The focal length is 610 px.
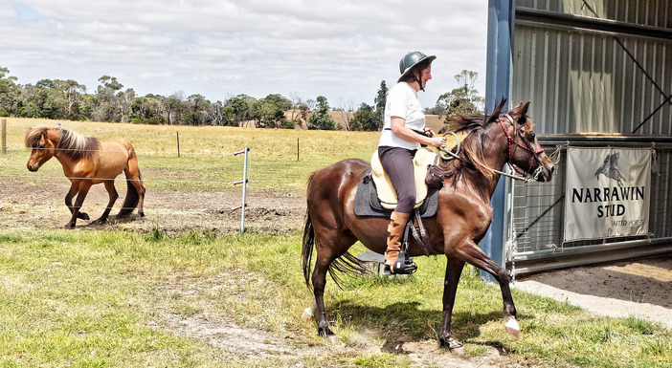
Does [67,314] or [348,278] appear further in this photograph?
[348,278]

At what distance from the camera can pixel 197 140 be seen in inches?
1710

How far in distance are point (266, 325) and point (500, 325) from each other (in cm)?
231

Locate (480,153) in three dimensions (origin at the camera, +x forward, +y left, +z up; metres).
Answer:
(5.43, -1.29, 0.28)

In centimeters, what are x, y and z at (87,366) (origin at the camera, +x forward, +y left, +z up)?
(462, 190, -140)

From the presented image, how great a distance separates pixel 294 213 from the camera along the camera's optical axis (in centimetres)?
1282

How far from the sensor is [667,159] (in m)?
10.1

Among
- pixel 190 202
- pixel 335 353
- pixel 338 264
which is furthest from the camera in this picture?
pixel 190 202

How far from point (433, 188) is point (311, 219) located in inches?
58.7

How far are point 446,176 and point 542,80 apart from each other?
401 centimetres

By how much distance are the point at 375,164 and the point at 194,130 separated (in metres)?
54.3

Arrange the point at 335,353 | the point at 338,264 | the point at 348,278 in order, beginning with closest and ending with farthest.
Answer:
1. the point at 335,353
2. the point at 338,264
3. the point at 348,278

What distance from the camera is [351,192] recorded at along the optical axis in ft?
18.9

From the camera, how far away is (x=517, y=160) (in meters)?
5.39

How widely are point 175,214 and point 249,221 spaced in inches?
63.7

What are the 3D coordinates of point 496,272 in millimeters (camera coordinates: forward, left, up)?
(5047, -1337, -742)

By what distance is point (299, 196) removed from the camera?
15.8 metres

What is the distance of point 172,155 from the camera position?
29297 millimetres

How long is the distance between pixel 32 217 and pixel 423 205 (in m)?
9.26

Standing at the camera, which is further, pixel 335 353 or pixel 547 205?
pixel 547 205

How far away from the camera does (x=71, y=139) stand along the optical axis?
11172 mm

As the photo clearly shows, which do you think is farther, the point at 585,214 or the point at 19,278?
the point at 585,214

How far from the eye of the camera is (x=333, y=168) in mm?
6074
